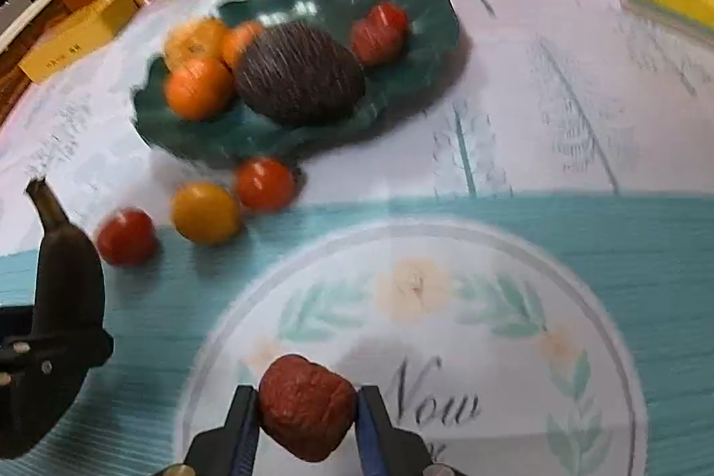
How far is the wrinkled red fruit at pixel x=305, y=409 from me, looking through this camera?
105 mm
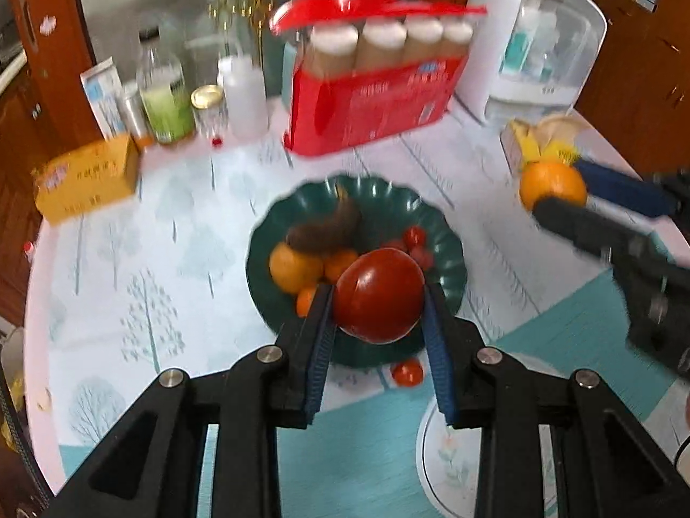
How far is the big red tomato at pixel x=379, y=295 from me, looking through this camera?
112 mm
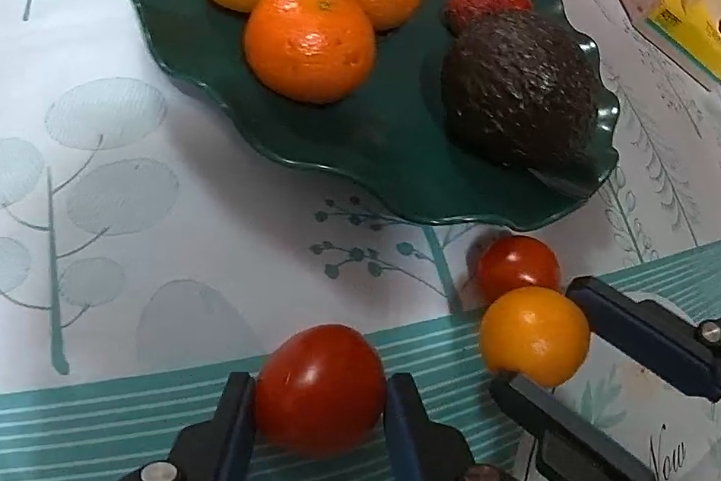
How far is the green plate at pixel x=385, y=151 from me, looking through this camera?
161 mm
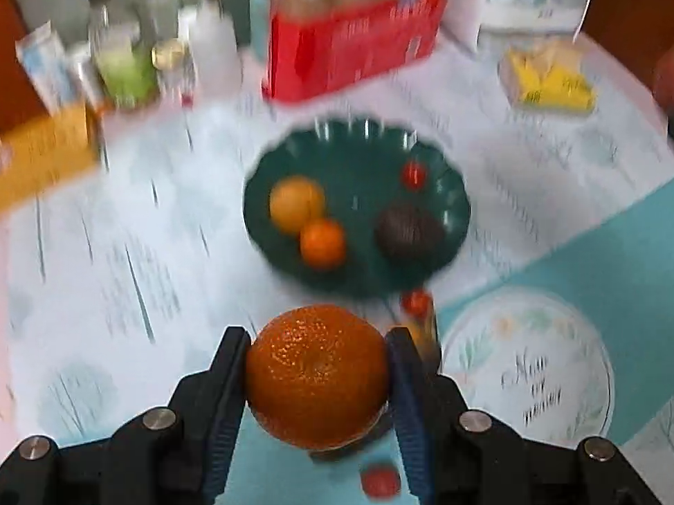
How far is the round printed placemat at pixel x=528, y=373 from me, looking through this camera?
354 mm
